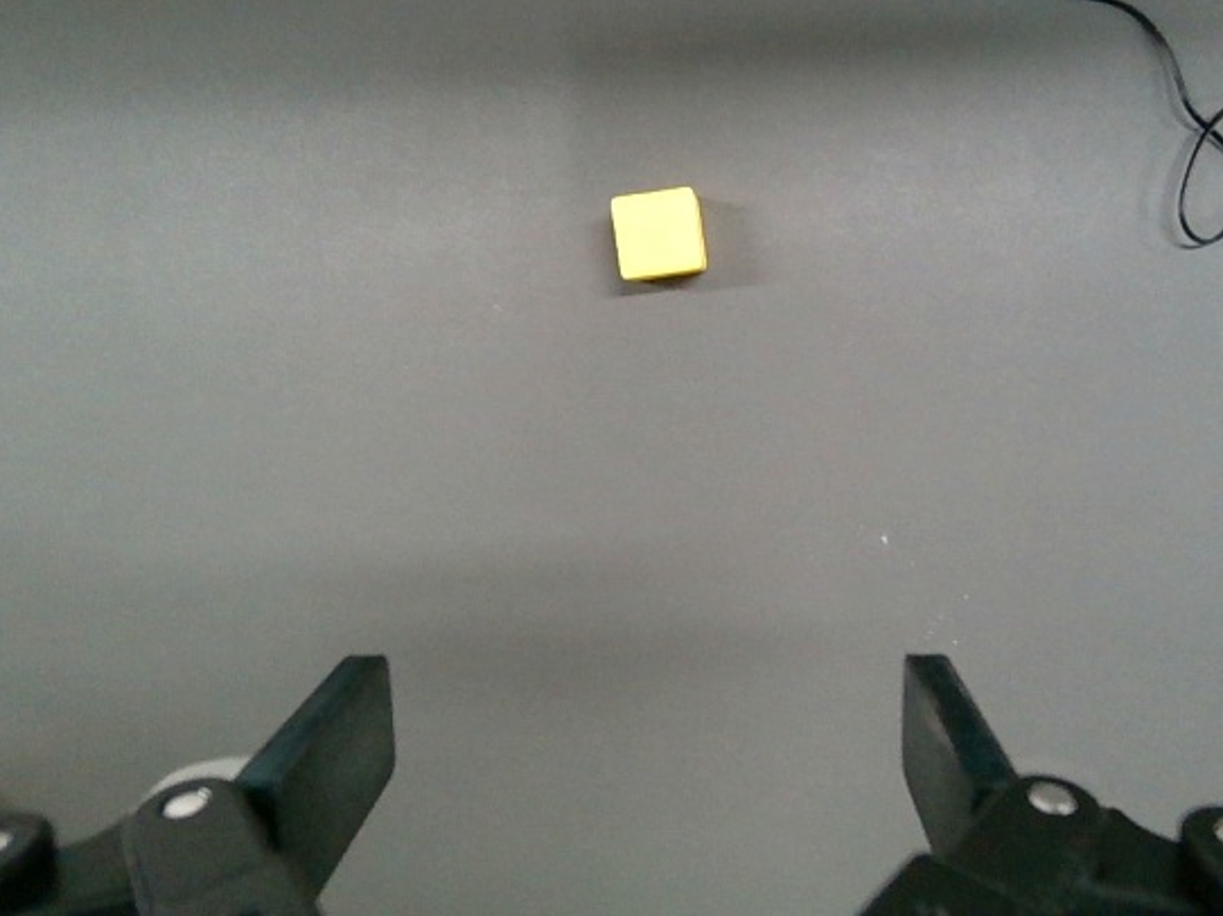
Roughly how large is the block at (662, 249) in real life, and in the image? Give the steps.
Real size ≈ 5.7 cm
Edges: (653, 189), (667, 283)
Apparent size = √((667 - 653)² + (283 - 189)²) = 95 px
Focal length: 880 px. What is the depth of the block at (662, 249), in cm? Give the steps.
Depth = focal length · real size / apparent size = 880 · 5.7 / 95 = 52.8 cm
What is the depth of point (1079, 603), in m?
0.573
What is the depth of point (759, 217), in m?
0.568
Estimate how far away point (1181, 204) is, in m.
0.541
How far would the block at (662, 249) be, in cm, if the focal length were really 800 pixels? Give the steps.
Depth = focal length · real size / apparent size = 800 · 5.7 / 95 = 48.0 cm
